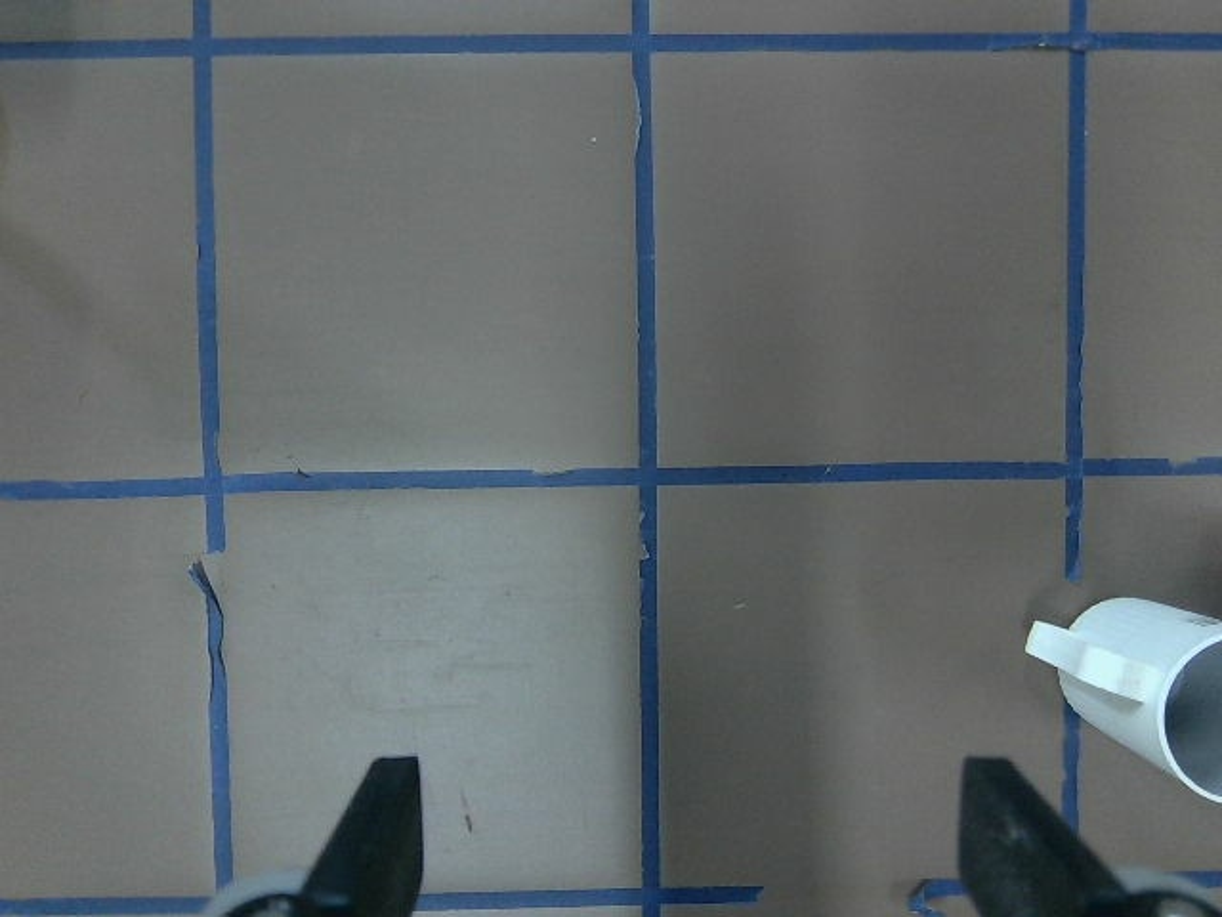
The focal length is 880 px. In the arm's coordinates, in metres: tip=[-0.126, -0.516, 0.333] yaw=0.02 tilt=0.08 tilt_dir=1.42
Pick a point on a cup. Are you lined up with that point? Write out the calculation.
Cup: at (1138, 663)
Spot straight below the gripper: (631, 549)
Error right in the picture ≈ 0.236 m
Error up in the picture ≈ -0.047 m
Picture right, in the arm's axes = (cos(yaw), sin(yaw)) = (cos(0.02), sin(0.02)) = (1.000, 0.020)
Picture up, in the arm's axes = (-sin(yaw), cos(yaw)) = (-0.020, 1.000)
Move = error right · picture right + error up · picture up = 0.236 · (1.000, 0.020) + (-0.047) · (-0.020, 1.000) = (0.237, -0.042) m
Target = tip + move = (-0.126, -0.516) + (0.237, -0.042) = (0.111, -0.558) m
Distance to move = √(0.237² + (-0.042)²) = 0.241 m
Lined up (within 0.02 m)? 0.241 ≥ 0.02, so no
